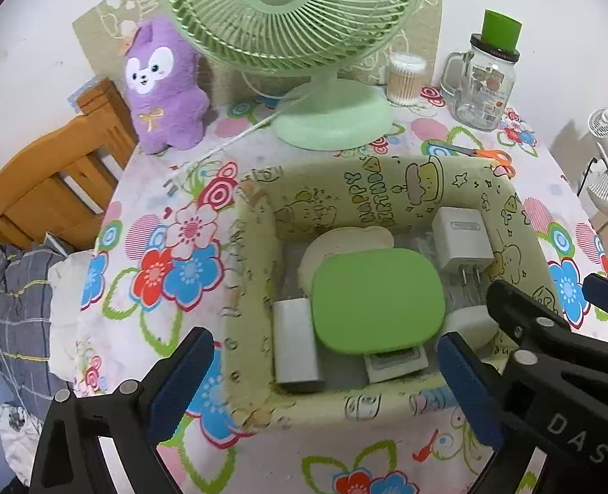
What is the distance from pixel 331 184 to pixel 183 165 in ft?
0.86

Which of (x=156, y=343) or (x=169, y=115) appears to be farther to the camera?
(x=169, y=115)

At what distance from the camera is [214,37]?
0.584 ft

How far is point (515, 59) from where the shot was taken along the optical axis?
208mm

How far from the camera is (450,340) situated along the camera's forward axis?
3.63 inches

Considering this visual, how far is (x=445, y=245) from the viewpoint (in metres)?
0.18

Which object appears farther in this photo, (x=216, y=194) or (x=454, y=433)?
(x=216, y=194)

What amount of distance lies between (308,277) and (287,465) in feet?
0.51

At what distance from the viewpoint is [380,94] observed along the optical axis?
0.35 metres

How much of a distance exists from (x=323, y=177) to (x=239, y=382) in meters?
0.14

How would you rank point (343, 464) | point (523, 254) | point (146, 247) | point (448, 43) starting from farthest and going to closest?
point (448, 43), point (146, 247), point (343, 464), point (523, 254)

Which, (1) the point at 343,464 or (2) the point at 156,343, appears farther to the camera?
(2) the point at 156,343

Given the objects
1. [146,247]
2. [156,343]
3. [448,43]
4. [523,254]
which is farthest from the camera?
[448,43]

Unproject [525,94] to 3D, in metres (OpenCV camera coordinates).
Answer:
(0.474, -0.342, 0.375)

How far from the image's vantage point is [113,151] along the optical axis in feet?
1.38

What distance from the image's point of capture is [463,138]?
0.31 meters

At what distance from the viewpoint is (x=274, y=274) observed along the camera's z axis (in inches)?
8.34

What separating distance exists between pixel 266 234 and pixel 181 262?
0.427 ft

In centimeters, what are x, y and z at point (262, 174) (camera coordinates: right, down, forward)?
(-2.9, -4.9, 17.9)

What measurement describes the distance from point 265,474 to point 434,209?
0.863 ft

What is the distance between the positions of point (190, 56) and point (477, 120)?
0.42 meters

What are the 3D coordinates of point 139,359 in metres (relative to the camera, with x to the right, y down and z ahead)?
(-0.170, 0.112, 0.223)

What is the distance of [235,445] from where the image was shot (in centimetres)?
17.8
